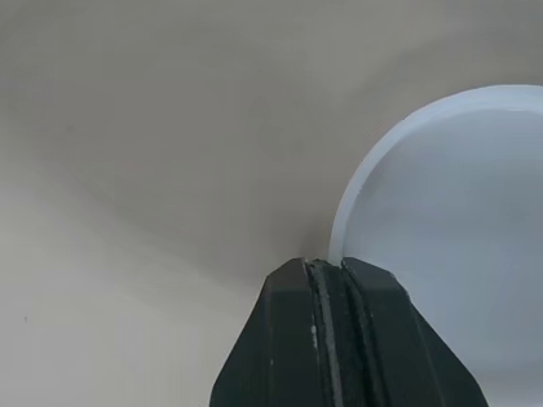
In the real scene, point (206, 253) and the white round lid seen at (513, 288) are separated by 64 mm, point to point.
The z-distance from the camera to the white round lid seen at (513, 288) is 100 mm.
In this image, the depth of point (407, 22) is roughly 110 mm.
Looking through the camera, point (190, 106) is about 109 mm away.
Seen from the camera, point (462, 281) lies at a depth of 102 mm.
